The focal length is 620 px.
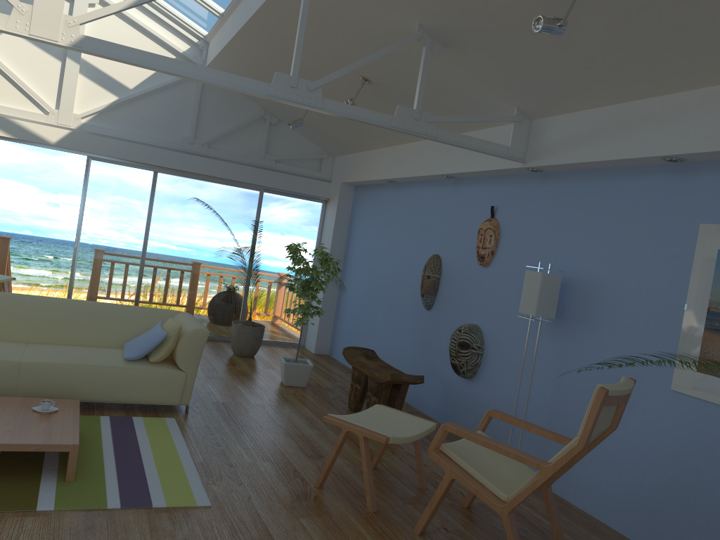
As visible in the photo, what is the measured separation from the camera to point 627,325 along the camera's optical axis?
383 centimetres

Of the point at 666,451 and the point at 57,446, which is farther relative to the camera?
the point at 666,451

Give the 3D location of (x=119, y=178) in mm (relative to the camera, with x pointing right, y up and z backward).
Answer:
(-2762, 1055, -7172)

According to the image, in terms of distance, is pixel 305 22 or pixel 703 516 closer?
pixel 703 516

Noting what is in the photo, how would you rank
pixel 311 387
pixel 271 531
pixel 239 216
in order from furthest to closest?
pixel 239 216
pixel 311 387
pixel 271 531

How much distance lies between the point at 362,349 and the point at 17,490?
10.9 feet

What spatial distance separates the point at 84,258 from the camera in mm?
7100

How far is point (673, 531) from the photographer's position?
11.1ft

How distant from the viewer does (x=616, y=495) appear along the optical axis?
3734 mm

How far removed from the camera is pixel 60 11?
3.29 metres

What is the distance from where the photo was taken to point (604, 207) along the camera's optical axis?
412 cm

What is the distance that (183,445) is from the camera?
394cm

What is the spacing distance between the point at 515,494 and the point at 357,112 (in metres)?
2.46

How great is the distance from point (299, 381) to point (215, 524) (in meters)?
3.02

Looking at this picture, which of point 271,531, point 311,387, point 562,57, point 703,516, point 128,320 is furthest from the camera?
point 311,387

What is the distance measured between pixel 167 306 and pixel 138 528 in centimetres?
492

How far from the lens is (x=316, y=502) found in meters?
3.44

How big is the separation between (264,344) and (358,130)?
10.0 ft

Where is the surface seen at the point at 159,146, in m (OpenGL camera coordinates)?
(-2.36, 1.45, -7.32)

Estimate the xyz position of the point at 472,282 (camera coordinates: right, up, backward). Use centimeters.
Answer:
(97, -11, -537)

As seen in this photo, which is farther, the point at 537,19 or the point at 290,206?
the point at 290,206

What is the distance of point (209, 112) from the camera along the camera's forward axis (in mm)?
7537

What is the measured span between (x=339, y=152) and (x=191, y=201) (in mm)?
1927
